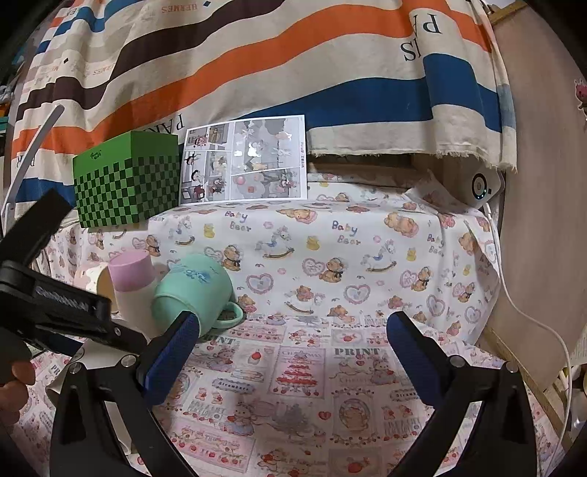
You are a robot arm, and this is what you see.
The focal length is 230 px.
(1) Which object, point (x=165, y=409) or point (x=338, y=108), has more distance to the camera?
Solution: point (x=338, y=108)
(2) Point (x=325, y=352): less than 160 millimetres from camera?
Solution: no
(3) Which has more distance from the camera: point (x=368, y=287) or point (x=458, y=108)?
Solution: point (x=368, y=287)
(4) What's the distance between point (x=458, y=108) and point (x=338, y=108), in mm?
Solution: ~180 millimetres
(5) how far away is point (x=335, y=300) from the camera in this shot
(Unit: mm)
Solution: ~300 millimetres
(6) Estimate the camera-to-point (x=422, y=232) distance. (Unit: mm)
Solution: ~255 millimetres
